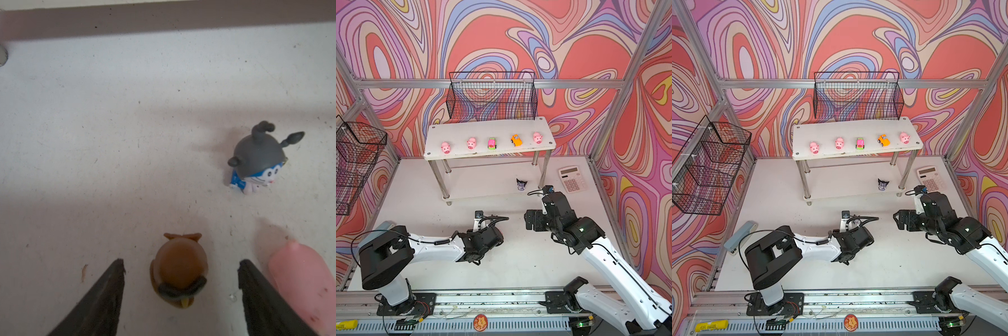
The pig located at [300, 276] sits 6.4 centimetres from the gripper's fingertips.
